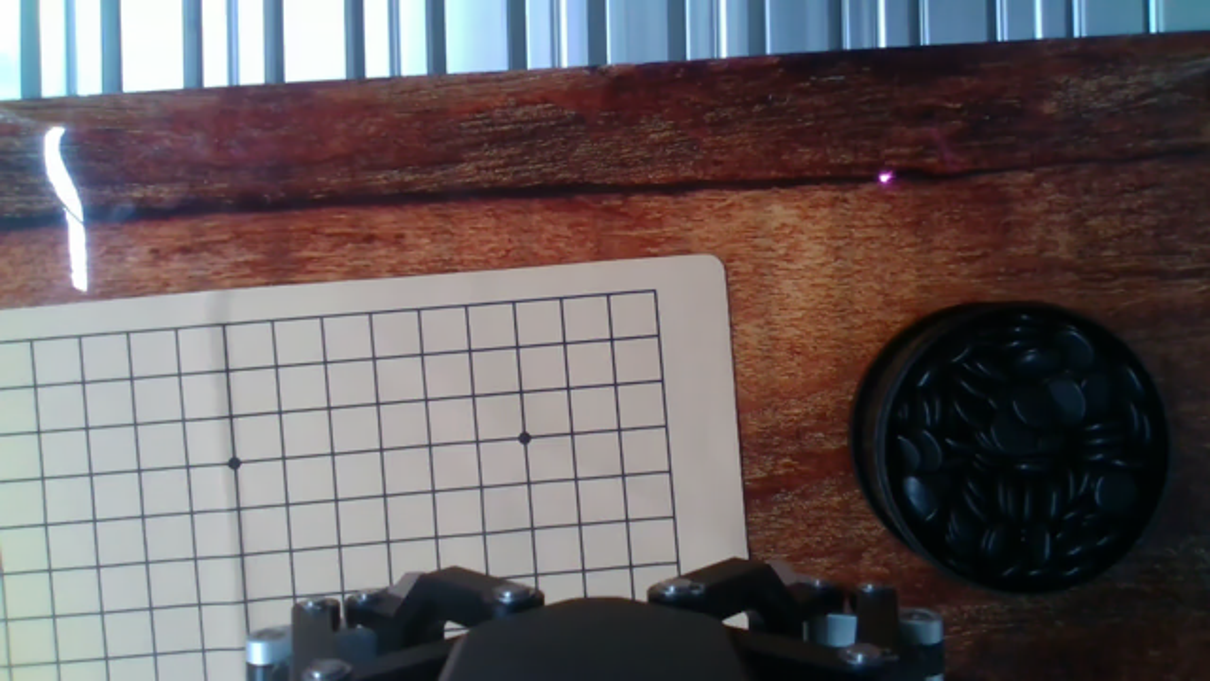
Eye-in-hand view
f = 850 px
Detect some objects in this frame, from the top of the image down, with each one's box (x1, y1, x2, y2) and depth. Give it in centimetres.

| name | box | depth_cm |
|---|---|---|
| beige go board | [0, 257, 747, 681] | 42.1 |
| black round bowl | [851, 303, 1168, 592] | 38.6 |

